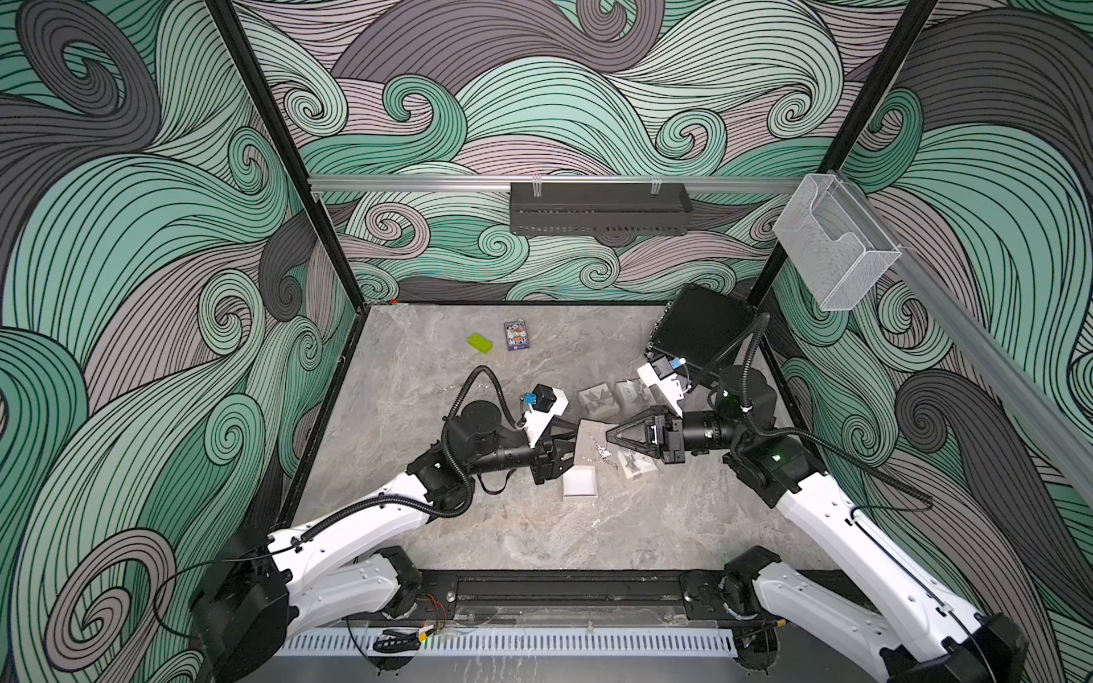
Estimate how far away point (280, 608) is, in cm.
39.8
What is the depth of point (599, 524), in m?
0.83
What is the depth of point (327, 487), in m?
0.89
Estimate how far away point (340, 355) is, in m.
1.17
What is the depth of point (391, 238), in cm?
110.8
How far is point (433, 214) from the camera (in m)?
1.06
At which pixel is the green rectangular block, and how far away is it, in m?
(477, 340), 1.120 m
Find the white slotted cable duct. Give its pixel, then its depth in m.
(701, 641), 0.713 m
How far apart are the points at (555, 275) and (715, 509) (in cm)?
71.6
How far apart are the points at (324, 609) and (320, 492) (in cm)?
41.8
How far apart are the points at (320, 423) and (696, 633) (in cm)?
93.6
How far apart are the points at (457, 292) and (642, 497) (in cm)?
75.4
